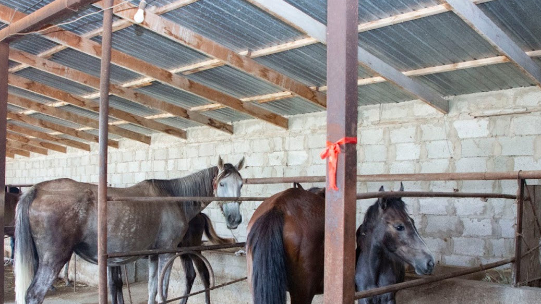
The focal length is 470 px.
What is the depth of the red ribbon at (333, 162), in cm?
196.4
